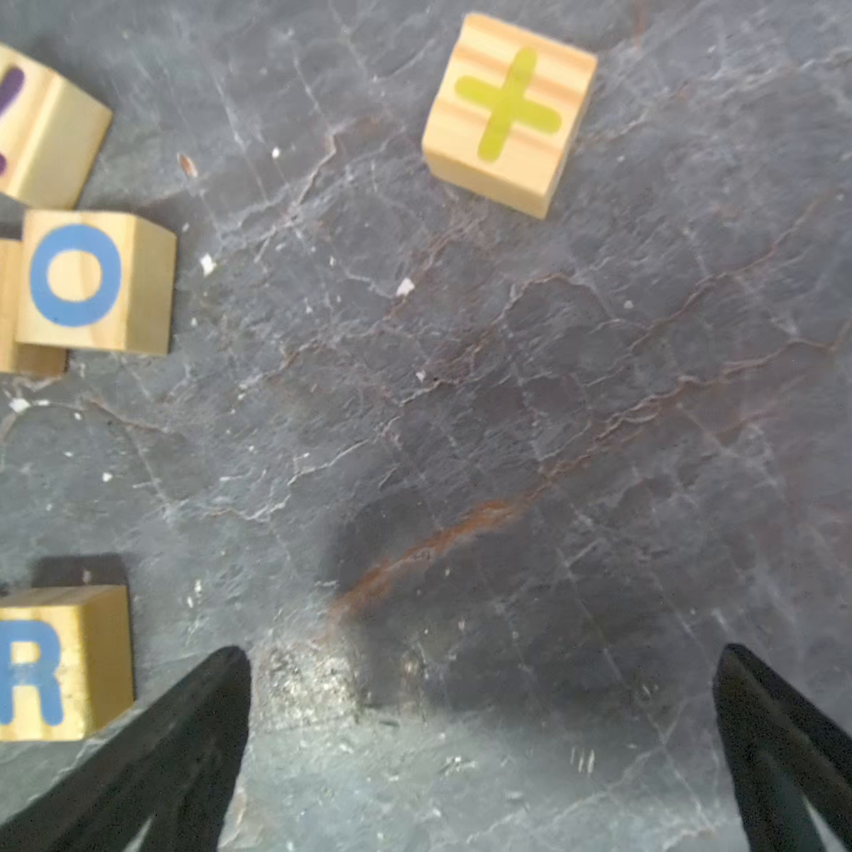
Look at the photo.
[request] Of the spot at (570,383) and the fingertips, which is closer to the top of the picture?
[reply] The spot at (570,383) is closer to the top edge than the fingertips.
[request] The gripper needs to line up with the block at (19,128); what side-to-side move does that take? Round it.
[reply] About 11cm left, I think.
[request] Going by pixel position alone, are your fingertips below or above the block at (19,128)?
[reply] The fingertips appear below the block at (19,128) in the shot.
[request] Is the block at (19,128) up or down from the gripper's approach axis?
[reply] Shift up.
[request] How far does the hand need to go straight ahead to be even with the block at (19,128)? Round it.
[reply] Roughly 7cm ahead of the tips.
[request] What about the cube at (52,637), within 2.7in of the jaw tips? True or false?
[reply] False
